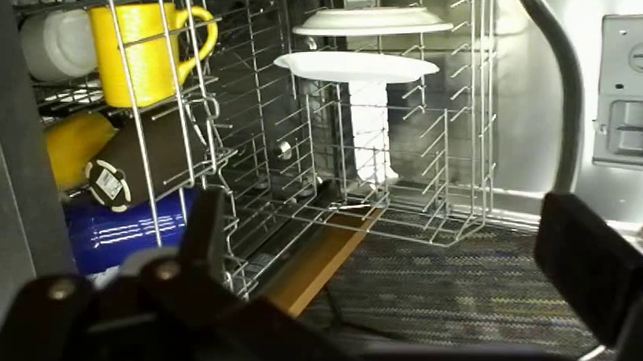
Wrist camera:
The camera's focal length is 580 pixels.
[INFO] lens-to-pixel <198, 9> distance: 58 cm
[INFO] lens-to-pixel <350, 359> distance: 9 cm
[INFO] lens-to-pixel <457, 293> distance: 122 cm
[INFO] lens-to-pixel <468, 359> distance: 10 cm
